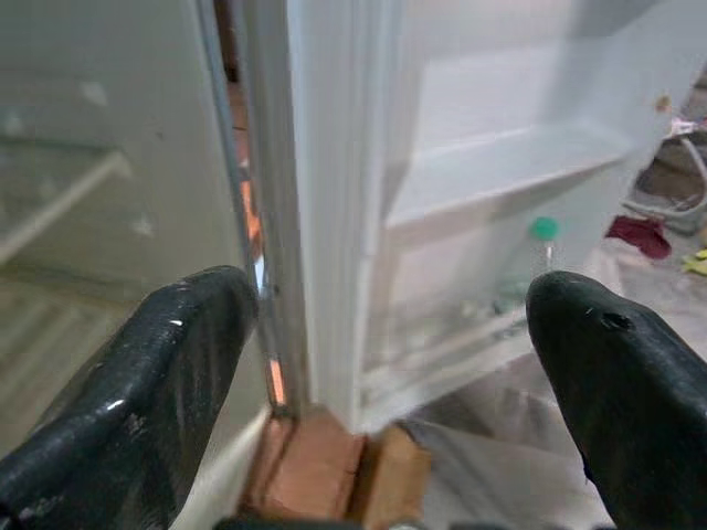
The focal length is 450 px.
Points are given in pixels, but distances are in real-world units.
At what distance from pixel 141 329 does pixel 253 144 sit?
0.343 metres

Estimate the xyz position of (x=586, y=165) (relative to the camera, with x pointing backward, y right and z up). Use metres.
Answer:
(-0.520, 0.267, 0.119)

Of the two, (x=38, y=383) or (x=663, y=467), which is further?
(x=38, y=383)

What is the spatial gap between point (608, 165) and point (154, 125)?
1.608 feet

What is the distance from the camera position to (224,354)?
88 mm

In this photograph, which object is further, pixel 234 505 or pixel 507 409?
pixel 507 409

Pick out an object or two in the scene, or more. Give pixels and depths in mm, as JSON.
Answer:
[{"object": "green cap", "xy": [544, 229], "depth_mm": 602}]

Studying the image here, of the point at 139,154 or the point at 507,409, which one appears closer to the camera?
the point at 139,154

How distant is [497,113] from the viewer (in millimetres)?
466

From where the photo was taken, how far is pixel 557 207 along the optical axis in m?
0.577

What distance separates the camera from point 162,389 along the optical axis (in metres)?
0.061

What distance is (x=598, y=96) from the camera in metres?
0.505

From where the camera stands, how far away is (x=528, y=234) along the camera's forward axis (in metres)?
0.612

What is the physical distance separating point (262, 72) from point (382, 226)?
0.552 feet

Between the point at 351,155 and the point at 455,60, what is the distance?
0.156 meters

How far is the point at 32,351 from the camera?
0.430m

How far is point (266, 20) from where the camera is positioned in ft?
1.036

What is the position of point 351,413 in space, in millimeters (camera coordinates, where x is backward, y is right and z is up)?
(-564, -8, -186)
